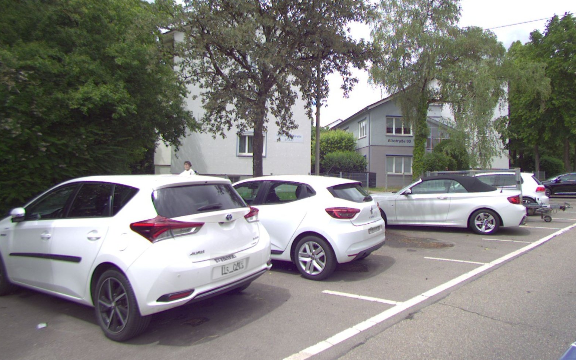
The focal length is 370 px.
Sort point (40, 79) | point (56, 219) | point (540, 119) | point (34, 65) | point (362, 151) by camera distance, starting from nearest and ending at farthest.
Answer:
point (56, 219) < point (34, 65) < point (40, 79) < point (362, 151) < point (540, 119)

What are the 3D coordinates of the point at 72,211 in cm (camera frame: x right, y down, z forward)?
(-228, 32, 391)

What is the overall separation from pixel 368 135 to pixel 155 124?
23.7 m

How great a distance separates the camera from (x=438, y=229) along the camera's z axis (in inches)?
373

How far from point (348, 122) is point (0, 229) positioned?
3709 centimetres

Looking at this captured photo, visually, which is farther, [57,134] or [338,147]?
[338,147]

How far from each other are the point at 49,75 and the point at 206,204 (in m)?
9.79

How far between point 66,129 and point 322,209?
9.48m

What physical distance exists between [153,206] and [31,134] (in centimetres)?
953

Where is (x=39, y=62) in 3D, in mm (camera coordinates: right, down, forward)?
(-6697, -3061, 9769)

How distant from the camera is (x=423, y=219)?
945 centimetres

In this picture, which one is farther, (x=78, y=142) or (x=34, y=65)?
(x=78, y=142)

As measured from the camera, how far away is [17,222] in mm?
4524

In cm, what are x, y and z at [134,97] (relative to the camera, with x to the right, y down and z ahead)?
(-508, -261, 1206)

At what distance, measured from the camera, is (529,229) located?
929 centimetres

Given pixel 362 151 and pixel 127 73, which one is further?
pixel 362 151

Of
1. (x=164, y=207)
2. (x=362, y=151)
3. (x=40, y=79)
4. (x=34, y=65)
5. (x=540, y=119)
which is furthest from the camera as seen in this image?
(x=540, y=119)

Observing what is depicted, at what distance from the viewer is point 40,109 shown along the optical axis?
32.9ft

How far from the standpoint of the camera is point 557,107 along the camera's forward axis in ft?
105

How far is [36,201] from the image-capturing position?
459 cm

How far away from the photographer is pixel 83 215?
387cm

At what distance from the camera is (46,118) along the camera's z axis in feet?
33.7

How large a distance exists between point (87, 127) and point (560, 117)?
37.1m
